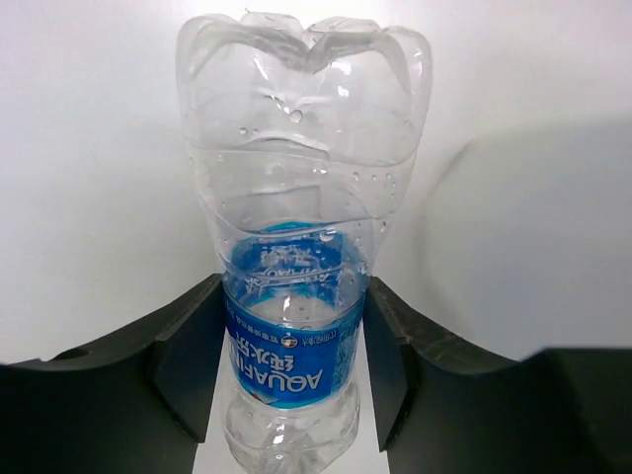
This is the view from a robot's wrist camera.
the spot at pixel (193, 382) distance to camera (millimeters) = 104
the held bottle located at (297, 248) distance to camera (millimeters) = 128
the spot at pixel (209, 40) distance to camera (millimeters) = 242
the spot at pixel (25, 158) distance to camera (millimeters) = 256
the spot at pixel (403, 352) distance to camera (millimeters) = 82
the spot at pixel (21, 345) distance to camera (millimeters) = 296
